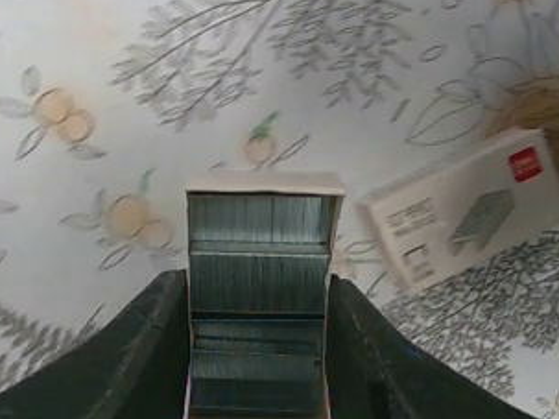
The camera is separated from the spot at pixel column 454, row 259 by 23 cm.
The actual distance between the white staple box at column 463, row 207 and the spot at pixel column 213, row 362 is close to 10 cm.
In terms of distance to the camera, between the spot at pixel column 229, row 41 and the spot at pixel column 111, row 325 the larger belongs to the spot at pixel column 229, row 41.
The distance from the camera to the white staple box at column 463, row 207 is 21 cm.
